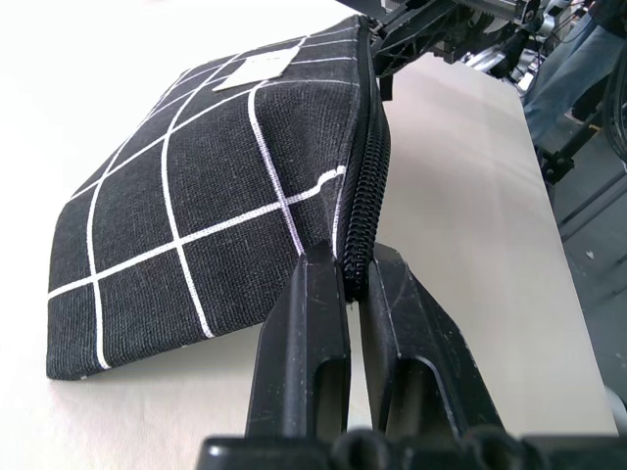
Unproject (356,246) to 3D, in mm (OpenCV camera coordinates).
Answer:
(10, 2, 88)

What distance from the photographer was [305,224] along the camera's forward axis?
0.375 feet

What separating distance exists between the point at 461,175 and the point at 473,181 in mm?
12

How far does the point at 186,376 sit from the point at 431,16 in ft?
0.703

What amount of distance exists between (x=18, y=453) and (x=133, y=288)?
65mm

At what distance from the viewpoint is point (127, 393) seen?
5.84 inches

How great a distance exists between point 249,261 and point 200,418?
0.075 meters

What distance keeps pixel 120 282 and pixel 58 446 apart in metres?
0.059

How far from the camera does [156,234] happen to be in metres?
0.143

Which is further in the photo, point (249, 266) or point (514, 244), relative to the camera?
point (514, 244)

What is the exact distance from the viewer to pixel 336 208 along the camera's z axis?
9.8 centimetres

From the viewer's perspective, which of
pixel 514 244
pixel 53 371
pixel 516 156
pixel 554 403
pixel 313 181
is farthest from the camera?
pixel 516 156

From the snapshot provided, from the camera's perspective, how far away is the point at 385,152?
0.352ft

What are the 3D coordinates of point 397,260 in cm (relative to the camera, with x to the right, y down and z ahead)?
(1.8, 0.5, 8.3)

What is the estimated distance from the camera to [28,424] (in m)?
0.134

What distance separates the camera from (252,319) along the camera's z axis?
0.117 metres

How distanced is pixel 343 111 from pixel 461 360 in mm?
82

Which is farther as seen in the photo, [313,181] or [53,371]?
[53,371]

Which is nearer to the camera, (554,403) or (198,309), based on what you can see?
(198,309)

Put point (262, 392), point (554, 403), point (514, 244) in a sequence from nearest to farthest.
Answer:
point (262, 392) < point (554, 403) < point (514, 244)

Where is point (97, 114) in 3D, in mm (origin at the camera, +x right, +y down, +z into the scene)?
(-143, -81, 253)

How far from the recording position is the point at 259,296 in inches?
4.61

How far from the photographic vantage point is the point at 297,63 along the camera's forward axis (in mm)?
167
